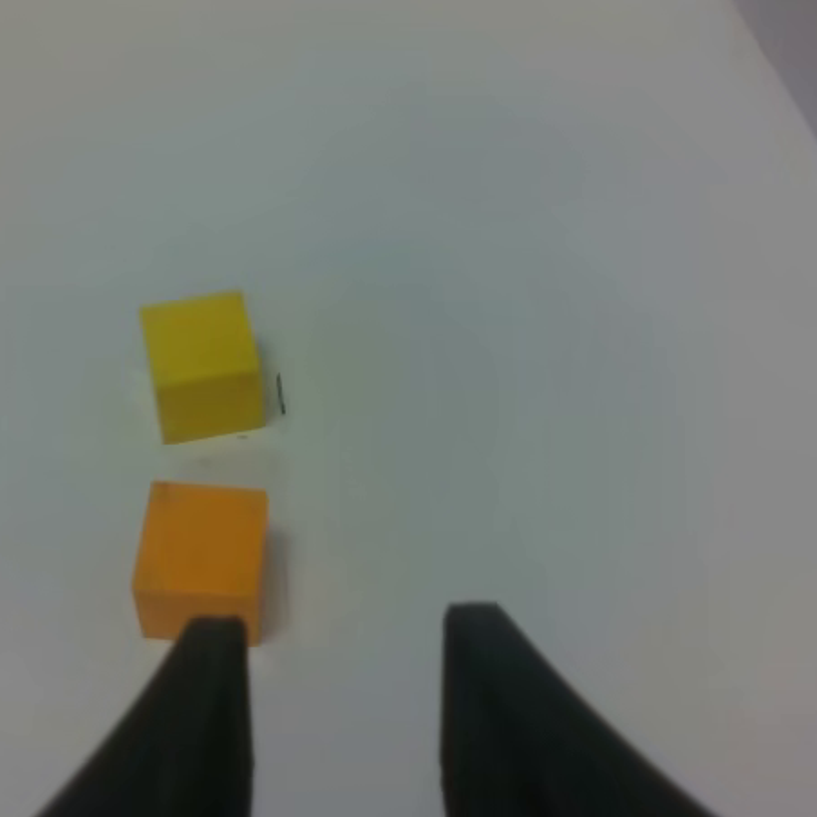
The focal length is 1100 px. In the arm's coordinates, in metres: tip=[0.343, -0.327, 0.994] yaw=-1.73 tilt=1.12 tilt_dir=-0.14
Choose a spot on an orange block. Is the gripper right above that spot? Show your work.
Orange block: pixel (199, 561)
Going straight down, the gripper lands: below the image
Error right in the image ~ -0.035 m
Error up in the image ~ 0.140 m
Image right, in the arm's axes = (cos(yaw), sin(yaw)) = (cos(-1.73), sin(-1.73)) = (-0.159, -0.987)
Image up, in the arm's axes = (-sin(yaw), cos(yaw)) = (0.987, -0.159)
Move = error right * image right + error up * image up = -0.035 * (-0.159, -0.987) + 0.140 * (0.987, -0.159) = (0.144, 0.012) m
New position = tip + move = (0.343, -0.327) + (0.144, 0.012) = (0.487, -0.315) m
Length of the move = sqrt(0.144**2 + 0.012**2) = 0.144 m
Lined up (within 0.02 m)? 0.144 >= 0.02, so no
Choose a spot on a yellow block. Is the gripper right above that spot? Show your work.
Yellow block: pixel (199, 364)
Going straight down, the gripper lands: below the image
Error right in the image ~ -0.038 m
Error up in the image ~ 0.221 m
Image right, in the arm's axes = (cos(yaw), sin(yaw)) = (cos(-1.73), sin(-1.73)) = (-0.159, -0.987)
Image up, in the arm's axes = (-sin(yaw), cos(yaw)) = (0.987, -0.159)
Move = error right * image right + error up * image up = -0.038 * (-0.159, -0.987) + 0.221 * (0.987, -0.159) = (0.224, 0.002) m
New position = tip + move = (0.343, -0.327) + (0.224, 0.002) = (0.567, -0.325) m
Length of the move = sqrt(0.224**2 + 0.002**2) = 0.224 m
Lined up (within 0.02 m)? 0.224 >= 0.02, so no
